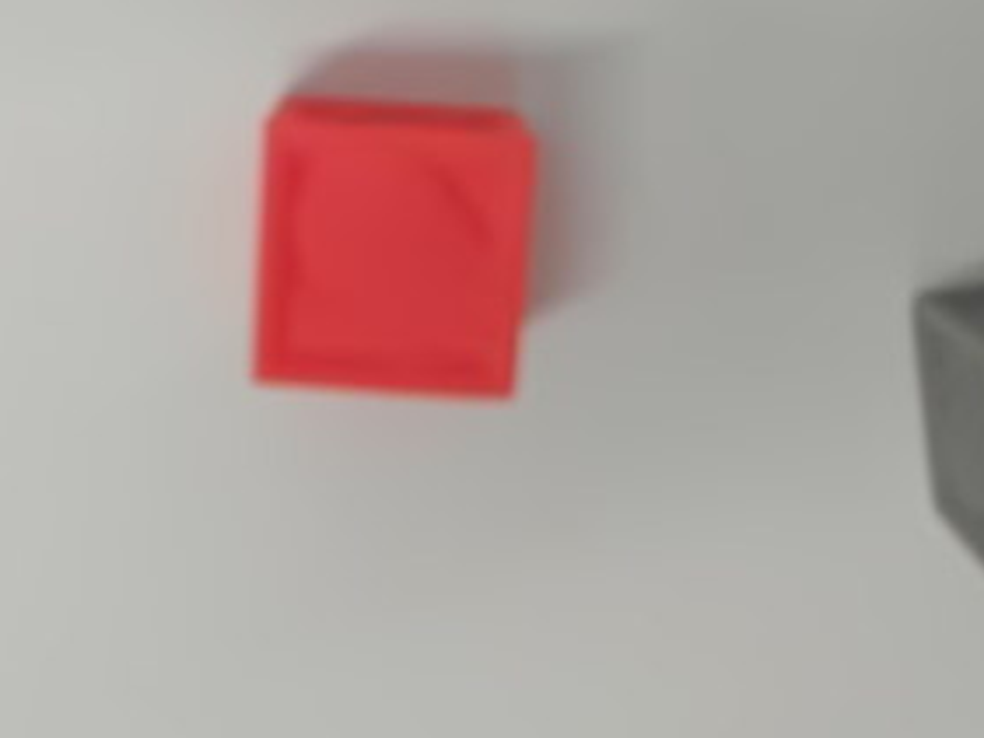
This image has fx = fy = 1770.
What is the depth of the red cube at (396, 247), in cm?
35.8
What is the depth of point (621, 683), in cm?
43.9
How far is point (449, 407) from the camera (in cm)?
41.9
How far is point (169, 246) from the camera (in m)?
0.408
